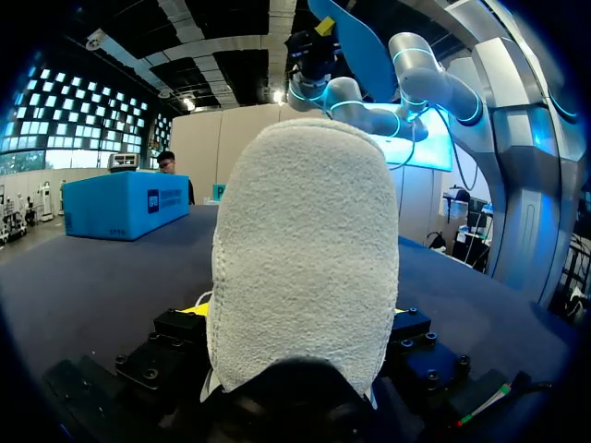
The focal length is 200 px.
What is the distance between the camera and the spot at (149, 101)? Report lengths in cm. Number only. 363.1
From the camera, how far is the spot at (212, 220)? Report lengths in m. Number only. 0.561
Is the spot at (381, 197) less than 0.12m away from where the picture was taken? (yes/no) Yes.
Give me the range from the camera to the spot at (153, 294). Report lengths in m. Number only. 0.155
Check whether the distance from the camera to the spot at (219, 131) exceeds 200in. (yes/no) No.
